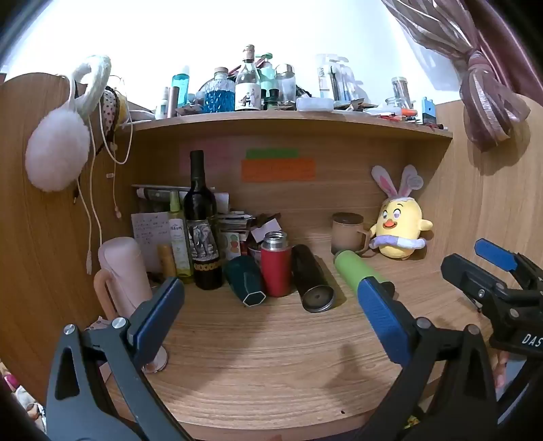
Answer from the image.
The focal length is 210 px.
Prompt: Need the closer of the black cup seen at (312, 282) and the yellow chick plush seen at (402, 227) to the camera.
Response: black cup

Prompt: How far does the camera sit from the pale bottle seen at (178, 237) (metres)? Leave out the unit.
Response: 0.422

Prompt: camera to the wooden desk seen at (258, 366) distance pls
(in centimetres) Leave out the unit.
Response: 23.8

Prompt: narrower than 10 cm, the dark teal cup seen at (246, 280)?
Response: yes

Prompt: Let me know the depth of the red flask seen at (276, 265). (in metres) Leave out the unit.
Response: 0.385

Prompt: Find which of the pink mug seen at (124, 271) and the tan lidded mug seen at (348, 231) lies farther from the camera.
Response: tan lidded mug

